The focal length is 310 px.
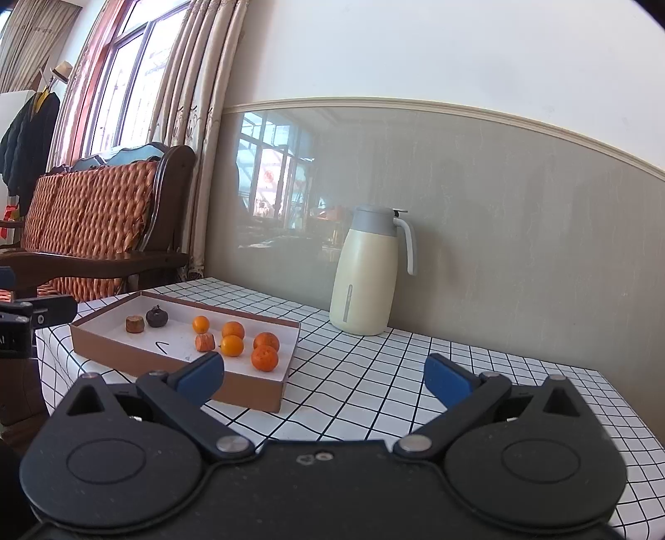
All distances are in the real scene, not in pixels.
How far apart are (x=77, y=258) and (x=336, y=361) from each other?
2.022 feet

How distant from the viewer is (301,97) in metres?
0.796

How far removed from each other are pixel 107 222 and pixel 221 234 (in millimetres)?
423

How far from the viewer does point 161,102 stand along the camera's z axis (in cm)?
89.5

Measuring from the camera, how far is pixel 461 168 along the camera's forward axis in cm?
65.9

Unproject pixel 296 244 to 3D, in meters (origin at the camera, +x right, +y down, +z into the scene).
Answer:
(-0.077, -0.104, 0.854)

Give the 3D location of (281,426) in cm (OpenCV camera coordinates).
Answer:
(-4.9, 16.7, 33.0)

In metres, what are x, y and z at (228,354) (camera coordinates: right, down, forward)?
(-0.151, 0.114, 0.465)

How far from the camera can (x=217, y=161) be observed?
93.2 cm

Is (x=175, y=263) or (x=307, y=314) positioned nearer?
(x=307, y=314)

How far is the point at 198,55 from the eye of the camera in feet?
2.689

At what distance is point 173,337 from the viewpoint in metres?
0.487

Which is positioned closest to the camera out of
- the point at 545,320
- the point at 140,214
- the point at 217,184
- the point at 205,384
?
the point at 205,384

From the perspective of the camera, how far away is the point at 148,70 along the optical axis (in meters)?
1.239

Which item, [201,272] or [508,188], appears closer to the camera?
[508,188]

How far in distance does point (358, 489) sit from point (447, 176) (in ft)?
2.471

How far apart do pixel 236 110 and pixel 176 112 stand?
22.7 centimetres

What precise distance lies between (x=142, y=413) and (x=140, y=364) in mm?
341

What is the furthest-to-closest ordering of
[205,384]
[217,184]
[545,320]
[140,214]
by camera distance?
[217,184], [140,214], [545,320], [205,384]

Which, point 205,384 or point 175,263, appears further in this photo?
point 175,263

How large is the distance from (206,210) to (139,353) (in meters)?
0.688

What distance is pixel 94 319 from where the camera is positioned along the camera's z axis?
40.3 cm

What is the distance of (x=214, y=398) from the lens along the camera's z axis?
352mm
